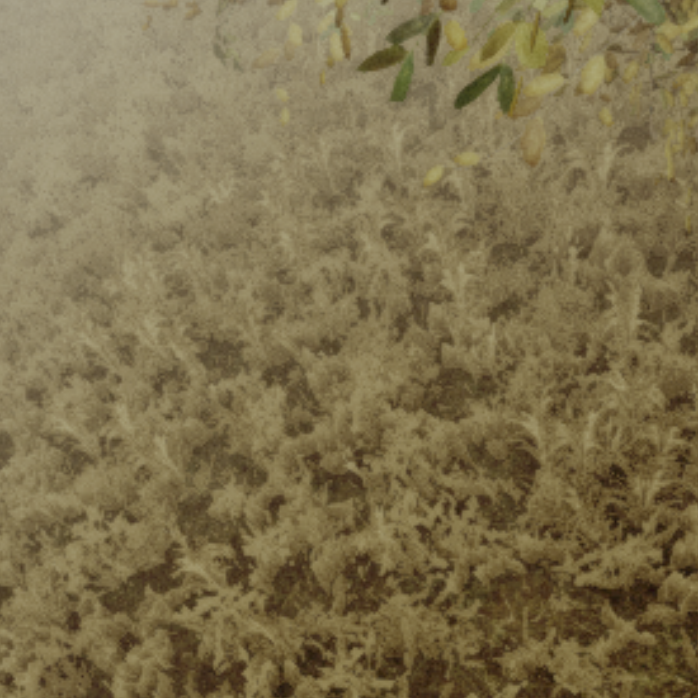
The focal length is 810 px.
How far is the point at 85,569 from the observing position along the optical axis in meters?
6.18

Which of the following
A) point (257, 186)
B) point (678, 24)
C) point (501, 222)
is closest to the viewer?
point (678, 24)

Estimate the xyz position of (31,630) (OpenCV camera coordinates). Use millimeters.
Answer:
(-2397, 2151, 5681)

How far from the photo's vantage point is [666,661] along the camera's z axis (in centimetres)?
504

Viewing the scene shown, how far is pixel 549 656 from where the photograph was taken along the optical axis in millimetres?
4847

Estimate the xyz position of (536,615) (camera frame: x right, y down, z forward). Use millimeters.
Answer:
(1115, 1681, 5339)

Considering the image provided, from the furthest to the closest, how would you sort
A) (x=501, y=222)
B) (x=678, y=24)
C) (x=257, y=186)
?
(x=257, y=186), (x=501, y=222), (x=678, y=24)

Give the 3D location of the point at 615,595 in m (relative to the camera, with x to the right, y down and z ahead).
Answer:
(1.55, 1.52, 5.33)

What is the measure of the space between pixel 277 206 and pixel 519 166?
2059 mm

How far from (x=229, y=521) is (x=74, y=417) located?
5.31 feet

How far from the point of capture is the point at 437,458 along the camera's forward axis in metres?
5.89

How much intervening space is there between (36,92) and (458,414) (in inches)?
300

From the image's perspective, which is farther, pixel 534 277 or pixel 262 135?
pixel 262 135

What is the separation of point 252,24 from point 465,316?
5899 millimetres

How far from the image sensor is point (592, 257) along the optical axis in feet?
22.2

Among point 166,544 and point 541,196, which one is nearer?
point 166,544

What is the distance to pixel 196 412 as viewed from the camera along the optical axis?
680cm

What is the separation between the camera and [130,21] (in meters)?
11.2

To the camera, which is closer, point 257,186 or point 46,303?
point 46,303

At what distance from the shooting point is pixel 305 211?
24.1 ft

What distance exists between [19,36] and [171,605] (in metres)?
9.60

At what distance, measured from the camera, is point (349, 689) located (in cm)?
494

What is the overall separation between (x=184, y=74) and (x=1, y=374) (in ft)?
15.7
